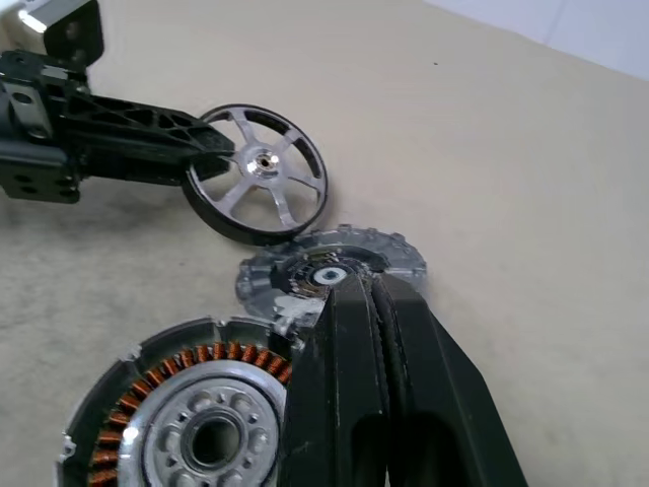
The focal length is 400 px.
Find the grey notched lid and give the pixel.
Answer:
(330, 274)

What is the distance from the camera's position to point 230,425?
136mm

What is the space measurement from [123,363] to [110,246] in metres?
0.092

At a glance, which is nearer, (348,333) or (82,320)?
(348,333)

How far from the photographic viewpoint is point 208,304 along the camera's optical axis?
19.5 centimetres

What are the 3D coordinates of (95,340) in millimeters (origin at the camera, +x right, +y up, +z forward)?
(-100, -43, 179)

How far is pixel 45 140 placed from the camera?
0.588ft

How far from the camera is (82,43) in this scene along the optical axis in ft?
0.636

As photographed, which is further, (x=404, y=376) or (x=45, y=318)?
(x=45, y=318)

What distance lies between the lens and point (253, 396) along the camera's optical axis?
0.140 metres

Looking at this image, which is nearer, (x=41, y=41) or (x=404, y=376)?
(x=404, y=376)

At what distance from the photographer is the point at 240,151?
0.221 metres

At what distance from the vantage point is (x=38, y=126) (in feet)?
0.573

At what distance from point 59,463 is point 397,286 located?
4.66 inches

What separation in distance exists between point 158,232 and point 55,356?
79mm

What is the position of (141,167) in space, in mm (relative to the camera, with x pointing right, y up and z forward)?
(-92, 40, 208)

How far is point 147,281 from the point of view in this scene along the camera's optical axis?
0.201 m

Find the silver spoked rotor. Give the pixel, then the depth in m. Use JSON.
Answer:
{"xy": [260, 186], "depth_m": 0.220}

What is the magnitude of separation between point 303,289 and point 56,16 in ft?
0.546
